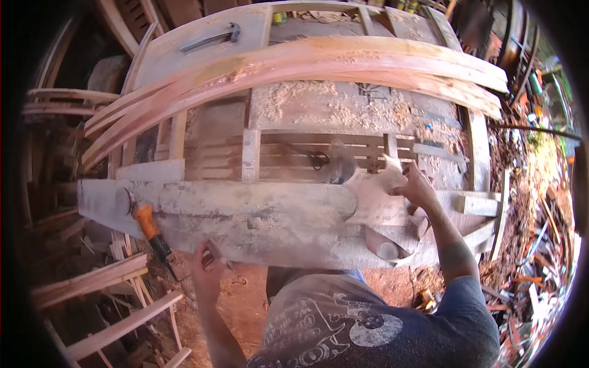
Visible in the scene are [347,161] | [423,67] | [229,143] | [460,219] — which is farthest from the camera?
[229,143]

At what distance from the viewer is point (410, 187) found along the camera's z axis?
15.26 inches

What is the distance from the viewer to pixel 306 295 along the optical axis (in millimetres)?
333

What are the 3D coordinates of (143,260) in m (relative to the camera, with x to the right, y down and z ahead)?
(-1.595, 0.720, 1.316)

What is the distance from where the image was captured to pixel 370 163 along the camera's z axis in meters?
0.843

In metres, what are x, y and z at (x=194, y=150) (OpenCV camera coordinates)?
(-0.556, -0.205, 0.865)

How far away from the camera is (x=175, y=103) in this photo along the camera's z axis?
413 mm

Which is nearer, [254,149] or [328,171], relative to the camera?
[254,149]

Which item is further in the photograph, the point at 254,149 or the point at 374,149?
the point at 374,149

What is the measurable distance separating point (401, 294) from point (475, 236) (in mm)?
1165

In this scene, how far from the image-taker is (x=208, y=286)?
1.008 ft

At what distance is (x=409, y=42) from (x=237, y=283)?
5.704 ft

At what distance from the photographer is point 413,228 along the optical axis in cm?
45.9

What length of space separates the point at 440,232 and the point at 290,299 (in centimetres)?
35.2

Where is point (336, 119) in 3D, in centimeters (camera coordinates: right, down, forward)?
(10.3, -20.0, 50.5)

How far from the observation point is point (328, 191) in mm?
466

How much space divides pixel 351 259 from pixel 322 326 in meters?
0.260

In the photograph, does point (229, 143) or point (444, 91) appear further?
point (229, 143)

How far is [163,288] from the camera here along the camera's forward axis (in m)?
1.282

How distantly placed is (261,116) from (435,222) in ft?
1.726

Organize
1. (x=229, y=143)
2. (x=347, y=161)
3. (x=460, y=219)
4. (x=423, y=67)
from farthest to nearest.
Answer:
(x=229, y=143)
(x=347, y=161)
(x=460, y=219)
(x=423, y=67)

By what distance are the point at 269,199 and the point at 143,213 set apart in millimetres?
394

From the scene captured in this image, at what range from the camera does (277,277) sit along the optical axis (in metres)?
0.744
